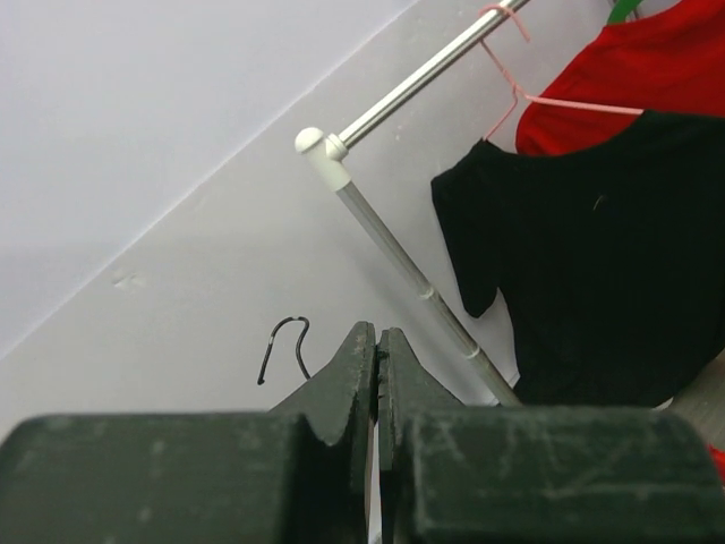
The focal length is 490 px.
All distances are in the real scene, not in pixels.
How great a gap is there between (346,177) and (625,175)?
292mm

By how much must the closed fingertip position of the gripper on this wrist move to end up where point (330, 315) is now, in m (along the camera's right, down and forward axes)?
(-0.049, 0.044, 0.553)

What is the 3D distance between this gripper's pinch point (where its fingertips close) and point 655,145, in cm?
44.3

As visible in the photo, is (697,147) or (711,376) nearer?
(697,147)

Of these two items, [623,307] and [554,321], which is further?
[554,321]

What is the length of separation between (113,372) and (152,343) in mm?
54

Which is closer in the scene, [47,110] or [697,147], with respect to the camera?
[697,147]

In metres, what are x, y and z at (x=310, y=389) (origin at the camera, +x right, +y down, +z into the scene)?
(-0.010, 0.023, 0.095)

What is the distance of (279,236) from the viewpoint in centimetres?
65.2

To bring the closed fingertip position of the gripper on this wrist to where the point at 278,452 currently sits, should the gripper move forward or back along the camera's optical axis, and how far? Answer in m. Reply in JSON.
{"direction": "back", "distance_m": 0.115}

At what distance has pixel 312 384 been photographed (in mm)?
97

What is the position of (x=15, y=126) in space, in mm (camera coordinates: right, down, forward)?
(-359, -151, 517)

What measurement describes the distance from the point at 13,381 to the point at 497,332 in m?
0.673

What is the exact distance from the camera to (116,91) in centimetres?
54.8

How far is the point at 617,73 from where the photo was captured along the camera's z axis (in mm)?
584

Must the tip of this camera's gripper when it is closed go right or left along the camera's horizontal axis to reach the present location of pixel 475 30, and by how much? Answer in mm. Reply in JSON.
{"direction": "right", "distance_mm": 109}

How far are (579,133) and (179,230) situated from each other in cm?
53.3

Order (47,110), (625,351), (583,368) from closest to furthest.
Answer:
(47,110)
(625,351)
(583,368)

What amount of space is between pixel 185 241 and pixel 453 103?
0.424 m

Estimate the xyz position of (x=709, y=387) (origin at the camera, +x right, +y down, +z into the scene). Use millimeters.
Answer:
(464, 154, 628)

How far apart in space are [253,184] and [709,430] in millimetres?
655

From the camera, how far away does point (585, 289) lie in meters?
0.652

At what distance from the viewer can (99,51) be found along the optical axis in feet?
1.751

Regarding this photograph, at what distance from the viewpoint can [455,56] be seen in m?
0.488

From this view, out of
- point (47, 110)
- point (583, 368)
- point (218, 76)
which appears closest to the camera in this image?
point (47, 110)

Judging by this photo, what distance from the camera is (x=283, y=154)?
2.083ft

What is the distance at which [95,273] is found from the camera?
1.880 feet
